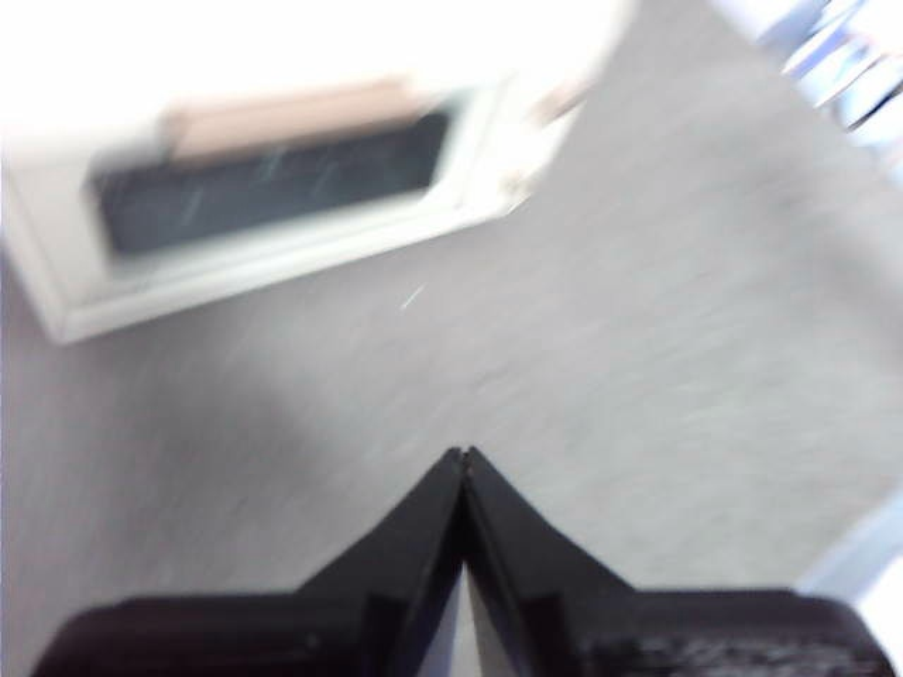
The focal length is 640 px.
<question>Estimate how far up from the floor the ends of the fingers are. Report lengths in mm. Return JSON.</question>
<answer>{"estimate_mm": 307}</answer>
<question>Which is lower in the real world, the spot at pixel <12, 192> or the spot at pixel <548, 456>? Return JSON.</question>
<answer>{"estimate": "spot at pixel <548, 456>"}</answer>
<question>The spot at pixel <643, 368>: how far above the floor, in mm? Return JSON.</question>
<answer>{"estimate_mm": 0}</answer>
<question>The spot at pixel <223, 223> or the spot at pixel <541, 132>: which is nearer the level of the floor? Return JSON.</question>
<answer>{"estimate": "spot at pixel <223, 223>"}</answer>
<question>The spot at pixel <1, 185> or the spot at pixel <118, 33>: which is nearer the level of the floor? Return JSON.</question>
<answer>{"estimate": "spot at pixel <1, 185>"}</answer>
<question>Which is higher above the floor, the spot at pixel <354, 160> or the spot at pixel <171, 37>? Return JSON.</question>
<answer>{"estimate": "spot at pixel <171, 37>"}</answer>
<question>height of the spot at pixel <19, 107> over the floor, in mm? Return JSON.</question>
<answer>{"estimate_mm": 198}</answer>
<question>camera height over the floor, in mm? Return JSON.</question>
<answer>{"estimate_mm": 425}</answer>
